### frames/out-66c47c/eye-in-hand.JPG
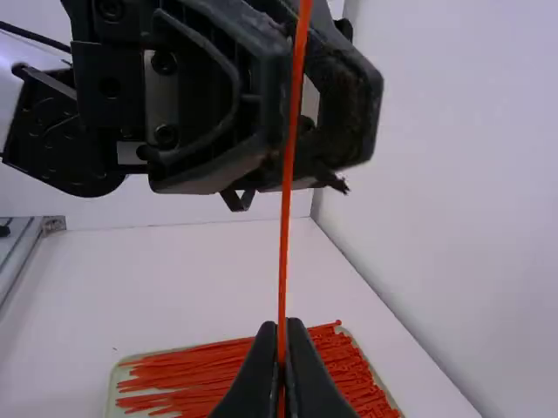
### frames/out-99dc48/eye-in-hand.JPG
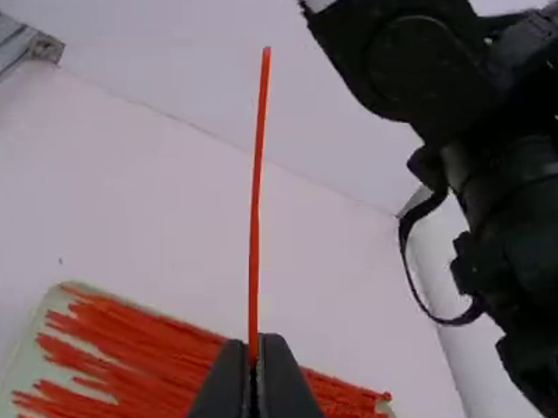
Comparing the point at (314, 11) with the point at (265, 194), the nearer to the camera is the point at (314, 11).
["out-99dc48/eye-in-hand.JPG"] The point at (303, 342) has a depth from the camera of 0.62m.
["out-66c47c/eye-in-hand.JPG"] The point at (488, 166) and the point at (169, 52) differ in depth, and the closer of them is the point at (169, 52).
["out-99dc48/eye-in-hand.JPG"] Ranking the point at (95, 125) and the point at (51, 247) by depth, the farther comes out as the point at (95, 125).
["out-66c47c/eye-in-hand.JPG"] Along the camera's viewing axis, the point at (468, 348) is 0.52m out.
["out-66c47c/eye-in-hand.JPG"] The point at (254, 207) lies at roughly 0.91m from the camera.
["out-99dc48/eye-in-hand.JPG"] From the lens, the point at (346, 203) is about 0.92m away.
